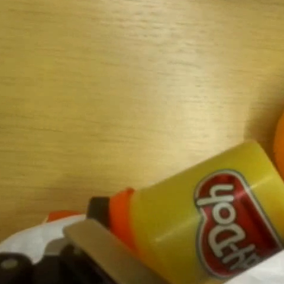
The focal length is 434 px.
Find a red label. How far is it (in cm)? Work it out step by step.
Location: (236, 224)
Opposite edges: (203, 179), (248, 267)
Span in pixels = sqrt((248 - 203)**2 + (267 - 179)**2) = 99 px
Real span ~ 3.2 cm
Depth = focal length * real span / span in pixels = 434 * 3.2 / 99 = 14.0 cm
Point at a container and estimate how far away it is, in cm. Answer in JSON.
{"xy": [208, 220], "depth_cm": 13.6}
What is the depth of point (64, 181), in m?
0.27
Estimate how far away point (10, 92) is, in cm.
26.3
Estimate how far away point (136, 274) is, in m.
0.10
